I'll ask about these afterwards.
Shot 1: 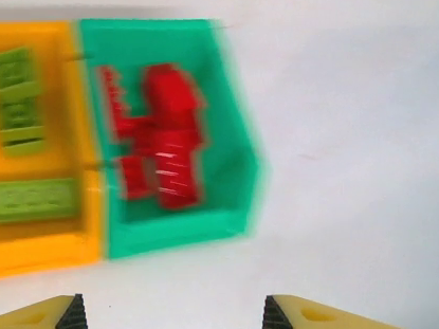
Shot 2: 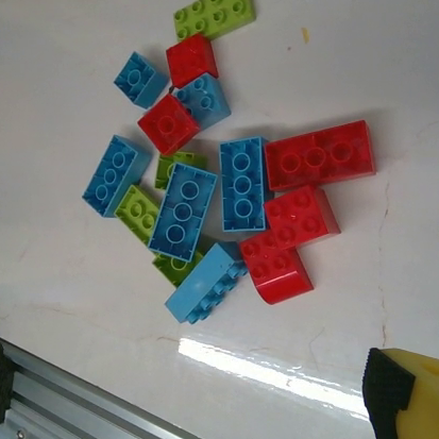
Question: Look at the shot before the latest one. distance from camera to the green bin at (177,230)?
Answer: about 12.5 inches

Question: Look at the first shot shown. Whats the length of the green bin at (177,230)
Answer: about 7.2 inches

